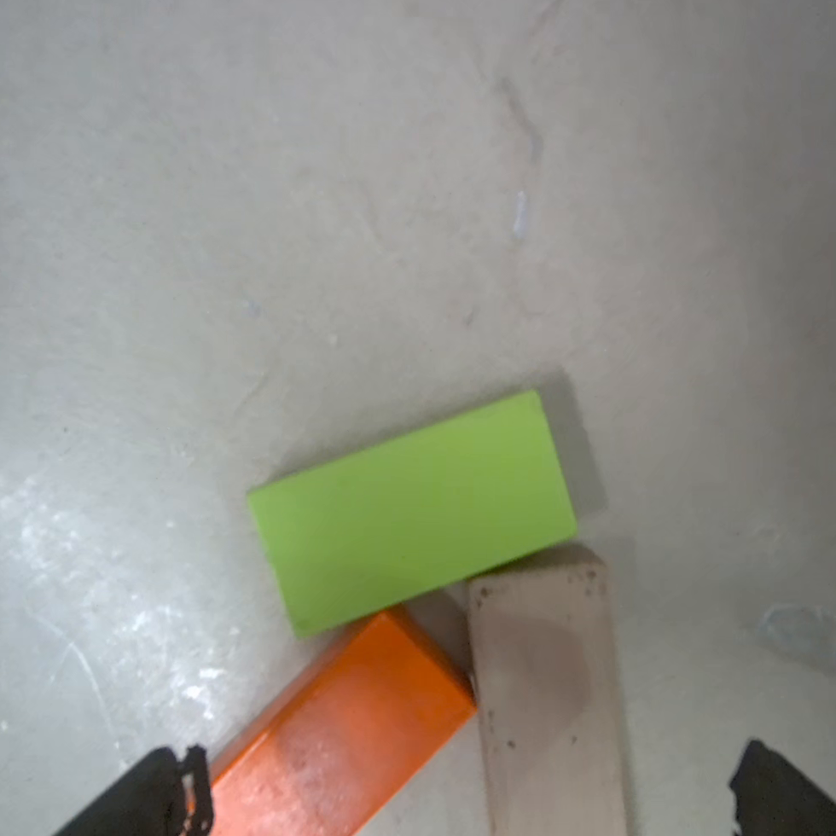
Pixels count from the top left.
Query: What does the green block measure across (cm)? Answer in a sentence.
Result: A grasp on the green block requires a jaw opening of about 2.9 centimetres.
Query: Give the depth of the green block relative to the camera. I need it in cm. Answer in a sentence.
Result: The depth of the green block is 11.5 centimetres.
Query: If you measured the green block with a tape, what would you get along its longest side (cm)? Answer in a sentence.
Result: The object referred to as the green block is roughly 6.0 centimetres long.
